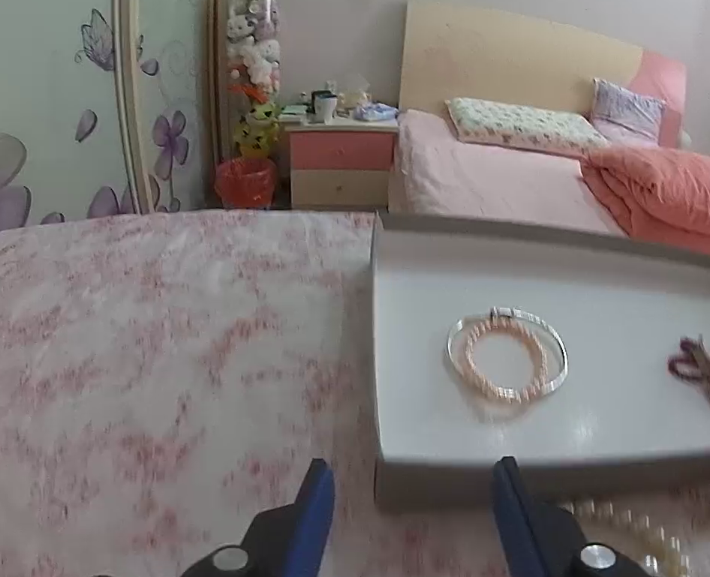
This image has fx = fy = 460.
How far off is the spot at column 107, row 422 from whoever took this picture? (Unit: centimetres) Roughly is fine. 20 cm.
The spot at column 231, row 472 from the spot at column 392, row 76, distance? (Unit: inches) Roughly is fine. 85 in.
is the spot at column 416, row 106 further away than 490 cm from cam No.
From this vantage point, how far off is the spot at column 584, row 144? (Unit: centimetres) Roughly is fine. 164 cm.
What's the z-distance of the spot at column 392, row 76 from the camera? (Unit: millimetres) 2029 mm.
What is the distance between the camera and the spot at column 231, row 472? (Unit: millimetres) 181 mm.
